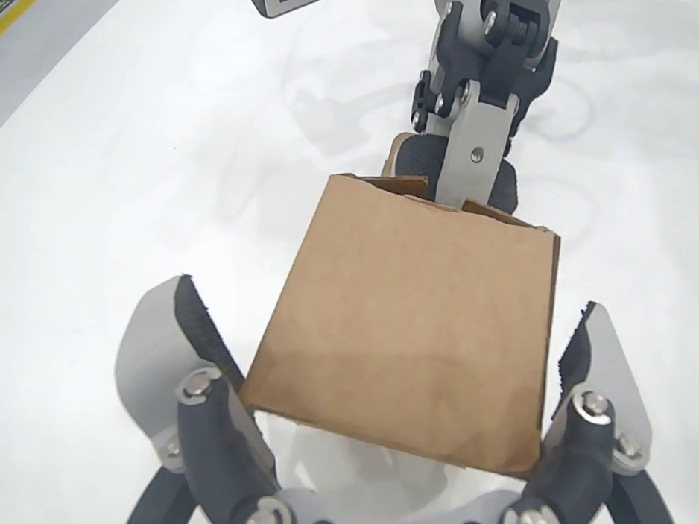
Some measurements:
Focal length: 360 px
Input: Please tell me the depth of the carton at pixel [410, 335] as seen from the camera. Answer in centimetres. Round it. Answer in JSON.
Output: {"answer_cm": 11}
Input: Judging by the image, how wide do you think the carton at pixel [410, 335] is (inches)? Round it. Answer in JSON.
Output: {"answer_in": 3}
